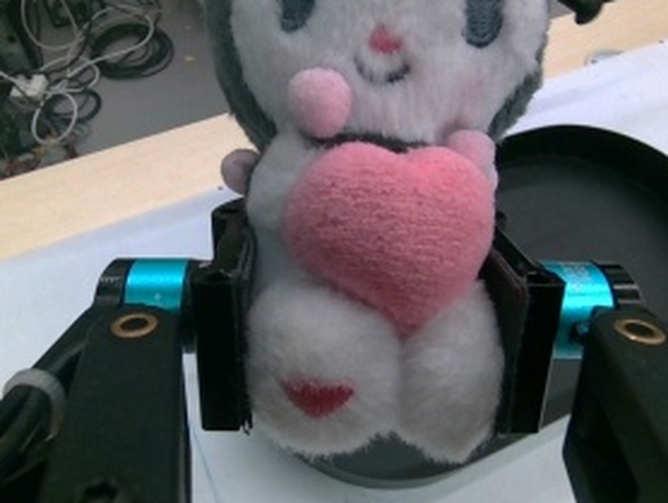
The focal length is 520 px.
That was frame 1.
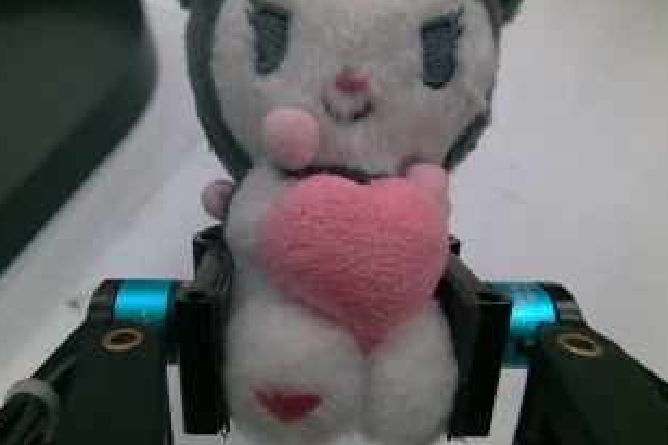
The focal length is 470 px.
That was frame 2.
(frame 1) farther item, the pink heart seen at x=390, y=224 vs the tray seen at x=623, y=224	tray
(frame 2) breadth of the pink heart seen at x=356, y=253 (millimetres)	22
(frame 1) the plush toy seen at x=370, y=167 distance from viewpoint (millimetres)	59
